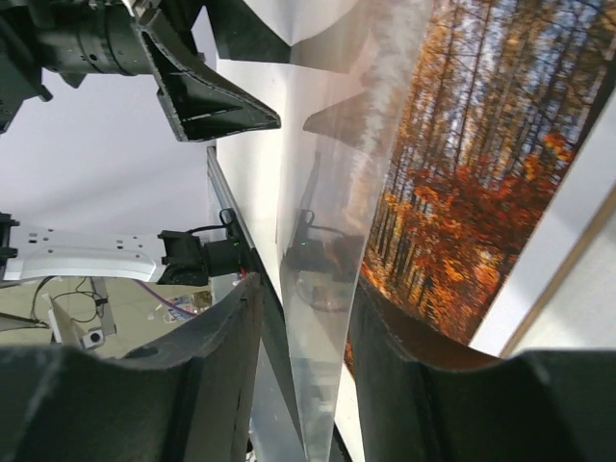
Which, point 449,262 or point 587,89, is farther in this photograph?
point 449,262

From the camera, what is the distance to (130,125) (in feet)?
2.530

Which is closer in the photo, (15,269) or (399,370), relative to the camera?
(399,370)

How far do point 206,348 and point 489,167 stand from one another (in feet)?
0.521

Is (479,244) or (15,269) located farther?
(15,269)

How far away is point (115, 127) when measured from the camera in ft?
2.490

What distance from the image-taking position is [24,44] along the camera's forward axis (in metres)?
0.296

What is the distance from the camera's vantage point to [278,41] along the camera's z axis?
0.346m

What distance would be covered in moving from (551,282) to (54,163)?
877 millimetres

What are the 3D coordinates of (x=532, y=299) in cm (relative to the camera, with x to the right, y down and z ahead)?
(10.3, 3.0, 16.5)

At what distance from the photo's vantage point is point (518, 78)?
155mm

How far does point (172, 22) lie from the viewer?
27.7 centimetres

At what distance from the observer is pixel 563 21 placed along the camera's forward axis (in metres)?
0.136

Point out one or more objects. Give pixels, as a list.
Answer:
- clear sheet (322, 318)

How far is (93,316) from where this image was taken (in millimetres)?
1003

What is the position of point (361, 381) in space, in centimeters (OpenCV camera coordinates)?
(1.7, 4.6, 11.3)

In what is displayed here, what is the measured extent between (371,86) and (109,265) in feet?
1.498

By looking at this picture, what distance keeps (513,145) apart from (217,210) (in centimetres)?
72.7
